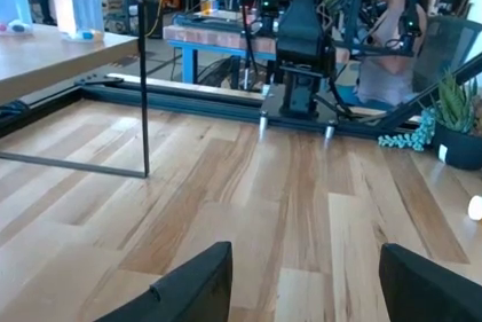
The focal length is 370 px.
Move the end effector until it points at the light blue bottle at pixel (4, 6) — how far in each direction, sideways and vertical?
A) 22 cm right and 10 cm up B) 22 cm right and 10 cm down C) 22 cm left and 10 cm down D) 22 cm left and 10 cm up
D
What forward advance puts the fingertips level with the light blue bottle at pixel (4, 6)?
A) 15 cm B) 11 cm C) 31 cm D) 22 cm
D
